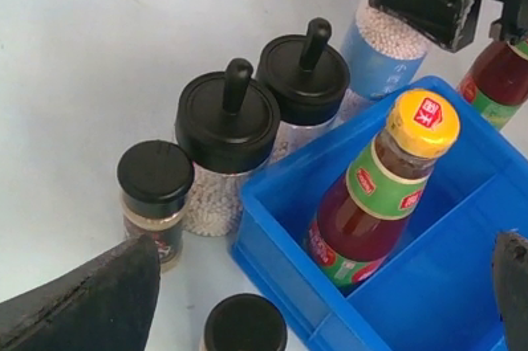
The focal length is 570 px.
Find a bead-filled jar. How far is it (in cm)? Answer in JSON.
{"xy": [227, 115], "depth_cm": 33.6}
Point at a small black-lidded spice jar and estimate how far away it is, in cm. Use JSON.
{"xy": [153, 168], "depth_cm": 31.2}
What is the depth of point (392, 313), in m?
0.415
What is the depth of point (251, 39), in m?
0.531
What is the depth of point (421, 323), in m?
0.417
